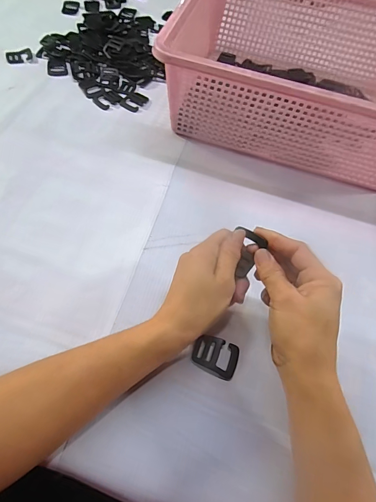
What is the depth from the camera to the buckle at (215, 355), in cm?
31.6
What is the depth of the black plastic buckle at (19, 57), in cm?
55.6
